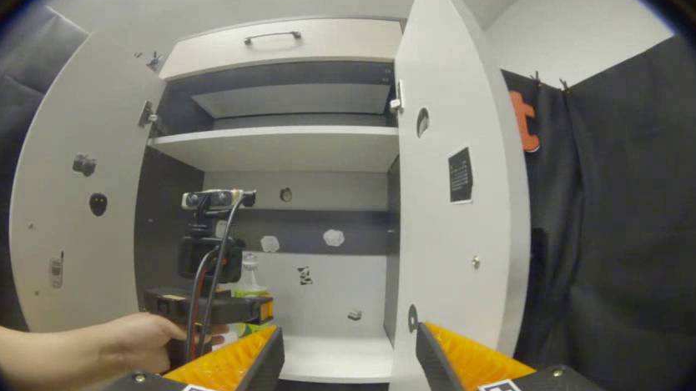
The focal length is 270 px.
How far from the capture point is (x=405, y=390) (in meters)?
0.254

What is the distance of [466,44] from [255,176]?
62.4 centimetres

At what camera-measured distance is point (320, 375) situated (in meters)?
0.366

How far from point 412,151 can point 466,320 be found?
242 mm

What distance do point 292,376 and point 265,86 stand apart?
0.662 meters

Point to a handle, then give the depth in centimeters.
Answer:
(271,37), 45.2 centimeters

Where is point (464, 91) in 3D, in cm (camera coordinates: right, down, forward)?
(8.7, -9.2, 17.6)

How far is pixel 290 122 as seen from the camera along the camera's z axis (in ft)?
2.305

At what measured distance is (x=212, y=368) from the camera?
81 millimetres

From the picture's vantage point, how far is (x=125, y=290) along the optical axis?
323 millimetres

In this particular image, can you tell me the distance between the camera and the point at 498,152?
0.137 m

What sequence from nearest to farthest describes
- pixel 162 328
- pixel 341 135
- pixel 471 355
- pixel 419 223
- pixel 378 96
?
1. pixel 471 355
2. pixel 162 328
3. pixel 419 223
4. pixel 341 135
5. pixel 378 96

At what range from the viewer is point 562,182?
77.0cm

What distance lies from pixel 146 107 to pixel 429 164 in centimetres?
49.9

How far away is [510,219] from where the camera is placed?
0.123 m

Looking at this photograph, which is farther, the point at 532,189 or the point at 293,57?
the point at 532,189

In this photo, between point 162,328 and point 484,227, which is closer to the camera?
point 484,227

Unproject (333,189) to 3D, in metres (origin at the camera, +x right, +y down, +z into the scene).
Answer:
(-0.037, -0.017, 0.680)

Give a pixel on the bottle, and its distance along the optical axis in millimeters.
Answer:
[250,283], 462 millimeters
